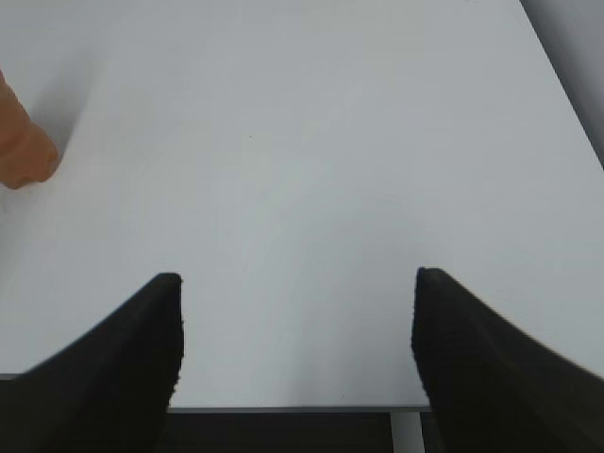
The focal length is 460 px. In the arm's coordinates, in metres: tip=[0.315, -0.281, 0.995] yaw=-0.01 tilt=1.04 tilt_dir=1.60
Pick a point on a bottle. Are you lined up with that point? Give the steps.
Bottle: at (28, 153)
Going straight down, the gripper lands at: (314, 448)
Error right in the picture ≈ -0.236 m
Error up in the picture ≈ 0.224 m
Picture right, in the arm's axes = (cos(yaw), sin(yaw)) = (cos(-0.01), sin(-0.01)) = (1.000, -0.010)
Picture up, in the arm's axes = (-sin(yaw), cos(yaw)) = (0.010, 1.000)
Move = error right × picture right + error up × picture up = -0.236 × (1.000, -0.010) + 0.224 × (0.010, 1.000) = (-0.234, 0.226) m
New position = tip + move = (0.315, -0.281) + (-0.234, 0.226) = (0.081, -0.055) m
Length of the move = √((-0.234)² + 0.226²) = 0.325 m
Lined up (within 0.02 m)? 0.325 ≥ 0.02, so no
